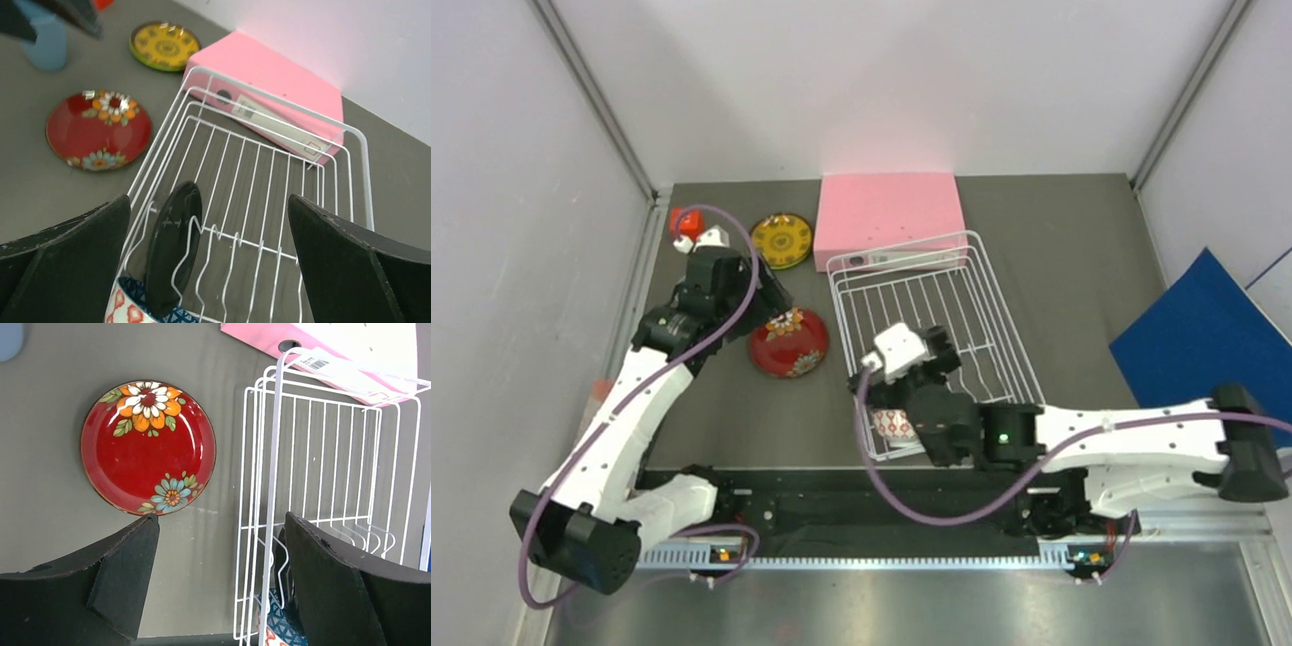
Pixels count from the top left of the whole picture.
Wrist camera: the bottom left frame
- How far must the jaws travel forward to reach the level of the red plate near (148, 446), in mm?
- 157 millimetres
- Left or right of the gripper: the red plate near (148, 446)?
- Left
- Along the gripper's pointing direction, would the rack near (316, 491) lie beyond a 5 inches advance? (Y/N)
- Y
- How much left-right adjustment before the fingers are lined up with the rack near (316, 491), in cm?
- Right by 16.2 centimetres
